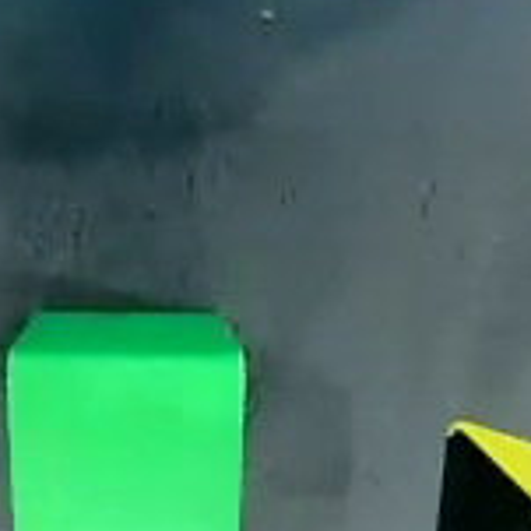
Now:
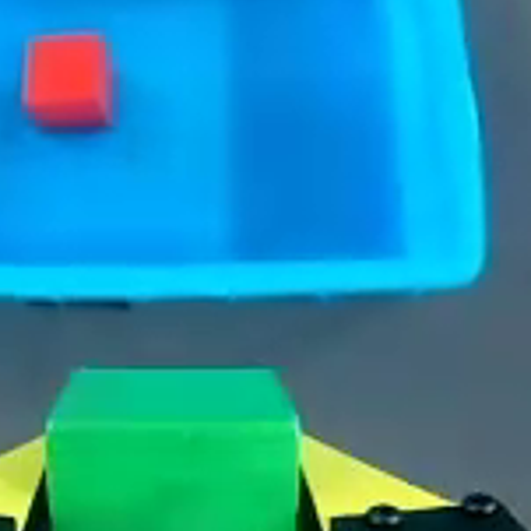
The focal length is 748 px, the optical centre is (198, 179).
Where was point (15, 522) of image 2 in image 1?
on the gripper
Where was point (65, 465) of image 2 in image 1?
moved
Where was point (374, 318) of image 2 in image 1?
out of view
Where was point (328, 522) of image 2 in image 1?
on the gripper
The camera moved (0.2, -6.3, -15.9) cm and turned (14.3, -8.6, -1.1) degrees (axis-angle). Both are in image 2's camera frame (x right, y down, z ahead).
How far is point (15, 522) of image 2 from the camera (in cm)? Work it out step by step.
Match in image 1: it moves with the camera, so can't triangulate
Depth ≈ 8.2 cm
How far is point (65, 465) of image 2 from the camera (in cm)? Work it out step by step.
Match in image 1: it moved, so can't triangulate
Depth ≈ 9.3 cm
